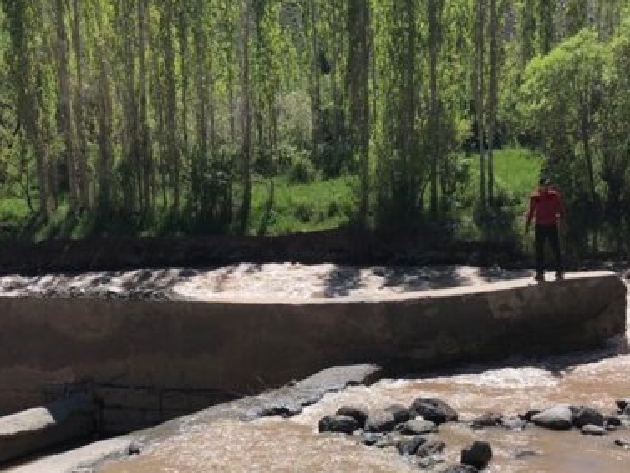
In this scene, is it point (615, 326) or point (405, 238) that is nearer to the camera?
point (615, 326)

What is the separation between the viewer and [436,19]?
898 inches

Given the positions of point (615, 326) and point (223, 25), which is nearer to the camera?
point (615, 326)

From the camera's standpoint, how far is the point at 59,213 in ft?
81.9

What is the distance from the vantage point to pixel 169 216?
79.3 ft

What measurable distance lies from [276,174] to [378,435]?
20107 millimetres

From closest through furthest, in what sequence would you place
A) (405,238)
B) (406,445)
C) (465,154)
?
(406,445) < (405,238) < (465,154)

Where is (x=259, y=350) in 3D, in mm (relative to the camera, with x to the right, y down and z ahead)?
(-768, 1579, 13263)

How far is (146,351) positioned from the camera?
44.1 feet

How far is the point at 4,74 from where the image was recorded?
32.5 metres

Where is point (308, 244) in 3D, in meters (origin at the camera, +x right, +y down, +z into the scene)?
(-0.16, 0.20, 22.51)

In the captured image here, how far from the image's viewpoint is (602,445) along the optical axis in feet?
32.4

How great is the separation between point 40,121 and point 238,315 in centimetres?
1386

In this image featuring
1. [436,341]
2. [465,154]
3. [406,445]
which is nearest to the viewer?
[406,445]

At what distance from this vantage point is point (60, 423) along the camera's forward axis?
488 inches

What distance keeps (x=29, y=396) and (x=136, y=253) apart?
9746 millimetres

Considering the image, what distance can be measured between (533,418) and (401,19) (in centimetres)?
1416

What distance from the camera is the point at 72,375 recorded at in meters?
13.6

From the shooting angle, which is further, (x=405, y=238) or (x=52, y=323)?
(x=405, y=238)

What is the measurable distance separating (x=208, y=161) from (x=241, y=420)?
14234mm

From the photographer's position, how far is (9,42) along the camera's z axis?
81.7 feet

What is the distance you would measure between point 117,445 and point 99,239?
1357 cm

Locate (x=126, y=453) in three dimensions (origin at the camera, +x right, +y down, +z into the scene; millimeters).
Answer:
(-2049, 2352, 10180)
